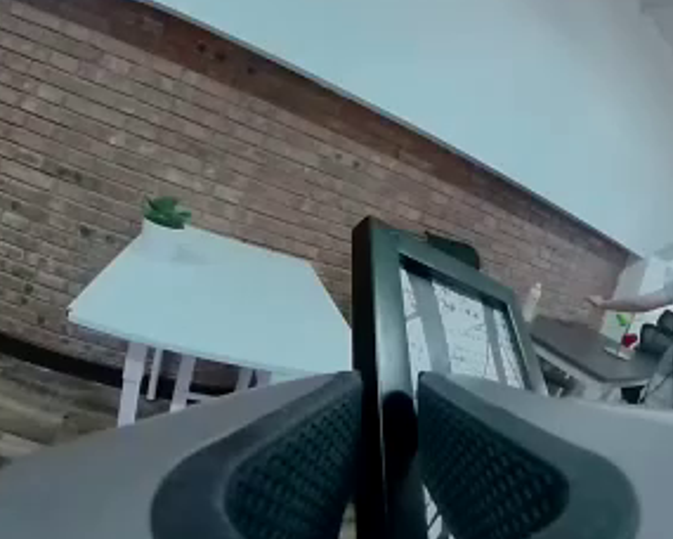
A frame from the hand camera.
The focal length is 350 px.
Input: Work out whether the spot at pixel (128, 164) or the spot at pixel (81, 372) is the more distant one. Use a full sentence.
Output: As for the spot at pixel (128, 164) and the spot at pixel (81, 372), the farther away is the spot at pixel (81, 372).
Input: Along the viewing direction, how far away is the spot at pixel (133, 209)? In meters, please. Roughly is fine. Use a full sentence.
Output: The spot at pixel (133, 209) appears at a camera distance of 1.2 metres.
Input: How far away does the spot at pixel (565, 83) sit from the point where this was shot? In meters, please. Roughly is fine. Use a full sentence.
Output: From the lens, the spot at pixel (565, 83) is about 1.5 metres away.
Input: Is the camera closer to the spot at pixel (456, 351) than to the spot at pixel (149, 161)?
Output: Yes.
Input: Along the viewing direction, how far away is the spot at pixel (605, 88)? In meters, please. Roughly is fine. Use a full sentence.
Output: From the lens, the spot at pixel (605, 88) is about 1.6 metres away.
Input: For the log: distance between the spot at pixel (149, 161) and the spot at pixel (605, 88)? In meters, please. Roughly is fine. Use a full sentence.
Output: The segment joining the spot at pixel (149, 161) and the spot at pixel (605, 88) has a length of 2.4 metres.
